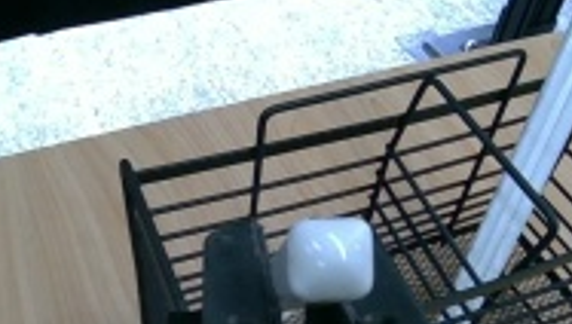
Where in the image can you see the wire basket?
(435, 200)

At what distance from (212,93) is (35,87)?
395 millimetres

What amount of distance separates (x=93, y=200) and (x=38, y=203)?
0.033 m

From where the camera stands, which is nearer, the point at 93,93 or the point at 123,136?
the point at 123,136

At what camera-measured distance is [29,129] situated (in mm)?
1360

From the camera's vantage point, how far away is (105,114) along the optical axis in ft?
4.618

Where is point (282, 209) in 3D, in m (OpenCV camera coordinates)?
(-0.003, 0.027, 0.375)

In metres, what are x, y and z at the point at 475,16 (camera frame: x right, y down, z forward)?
(0.472, -0.361, 1.781)

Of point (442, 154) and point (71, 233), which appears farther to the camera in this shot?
point (442, 154)

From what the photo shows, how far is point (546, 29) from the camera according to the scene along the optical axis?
60.00 inches

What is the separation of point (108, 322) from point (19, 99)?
122.2 cm

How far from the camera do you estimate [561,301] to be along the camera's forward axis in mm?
339

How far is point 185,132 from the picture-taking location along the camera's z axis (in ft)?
1.446

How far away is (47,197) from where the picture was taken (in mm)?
391

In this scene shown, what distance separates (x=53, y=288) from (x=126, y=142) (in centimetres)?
12.1

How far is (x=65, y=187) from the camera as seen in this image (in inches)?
15.66

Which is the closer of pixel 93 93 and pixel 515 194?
pixel 515 194

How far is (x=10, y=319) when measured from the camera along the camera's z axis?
1.073 ft
